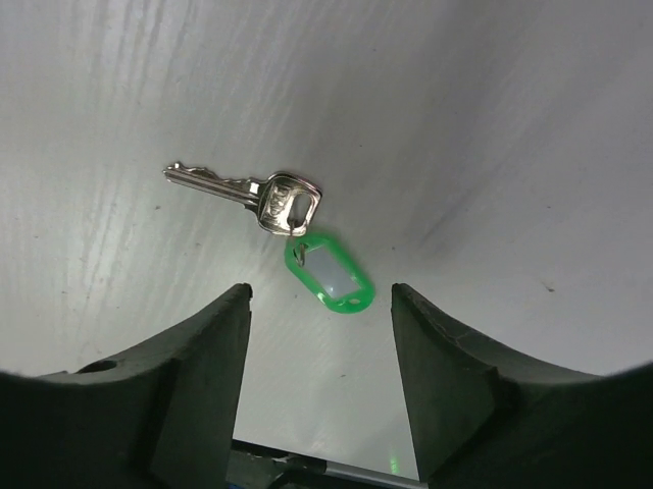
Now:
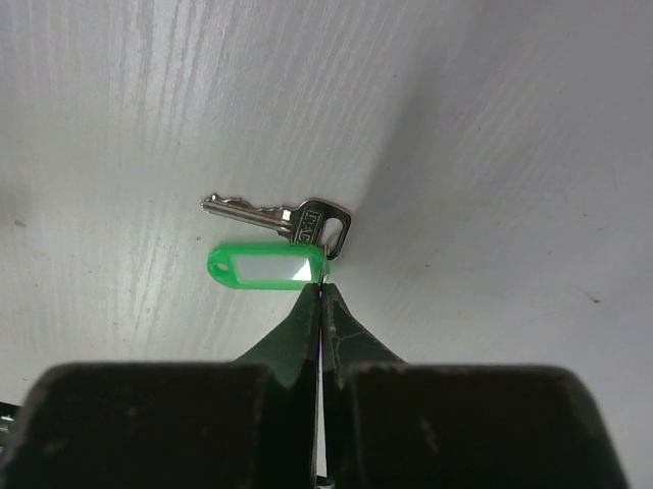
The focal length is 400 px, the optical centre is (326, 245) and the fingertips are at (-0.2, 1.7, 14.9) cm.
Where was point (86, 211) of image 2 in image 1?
[32, 170]
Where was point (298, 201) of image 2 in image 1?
[267, 173]
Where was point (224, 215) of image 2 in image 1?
[188, 185]
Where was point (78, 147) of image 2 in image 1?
[21, 98]
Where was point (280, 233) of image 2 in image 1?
[246, 207]
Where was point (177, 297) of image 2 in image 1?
[132, 269]
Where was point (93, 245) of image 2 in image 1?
[39, 208]
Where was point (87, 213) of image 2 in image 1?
[33, 173]
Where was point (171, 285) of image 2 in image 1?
[127, 256]
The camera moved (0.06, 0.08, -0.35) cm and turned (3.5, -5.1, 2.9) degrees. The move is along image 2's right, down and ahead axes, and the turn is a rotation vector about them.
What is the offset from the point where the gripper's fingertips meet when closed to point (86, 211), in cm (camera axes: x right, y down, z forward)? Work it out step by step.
Match in image 1: (32, 170)
Lens distortion: small
Without the rotation = (32, 170) rotated by (-3.5, 5.1, -2.9) degrees = (83, 212)
Parallax in x = 83 - 86 = -3 px, too small to triangulate
Depth ≈ 14.7 cm
Right of the camera = (x - centre x) × depth / focal length = (86 - 326) × 14.7 / 400 = -8.8 cm
Down from the camera = (y - centre y) × depth / focal length = (211 - 245) × 14.7 / 400 = -1.2 cm
Offset = (right, down, depth) - fingertips = (-8.8, -1.2, 14.7) - (-0.2, 1.7, 14.9) = (-8.6, -2.9, -0.2) cm
Between the fingers? no
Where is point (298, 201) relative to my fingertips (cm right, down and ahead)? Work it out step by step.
Match in image 1: (267, 173)
Lens distortion: small
Without the rotation = (267, 173) rotated by (-3.5, 5.1, -2.9) degrees = (300, 201)
Parallax in x = 300 - 298 = 2 px, too small to triangulate
Depth ≈ 14.0 cm
Right of the camera = (x - centre x) × depth / focal length = (298 - 326) × 14.0 / 400 = -1.0 cm
Down from the camera = (y - centre y) × depth / focal length = (201 - 245) × 14.0 / 400 = -1.5 cm
Offset = (right, down, depth) - fingertips = (-1.0, -1.5, 14.0) - (-0.2, 1.7, 14.9) = (-0.8, -3.2, -0.9) cm
Between the fingers? no
